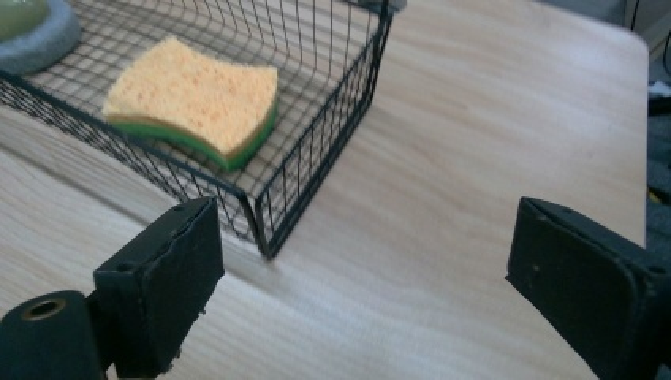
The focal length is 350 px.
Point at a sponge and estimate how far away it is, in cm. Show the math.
Pixel: (193, 95)
Edges: (121, 76), (272, 126)
Size in pixels = sqrt((272 - 121)**2 + (126 - 76)**2) = 159 px
Actual size ~ 10.2 cm
Distance = focal length * actual size / size in pixels = 350 * 10.2 / 159 = 22.5 cm
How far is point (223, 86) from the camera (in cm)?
22.4
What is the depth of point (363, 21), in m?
0.314
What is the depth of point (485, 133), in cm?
25.7
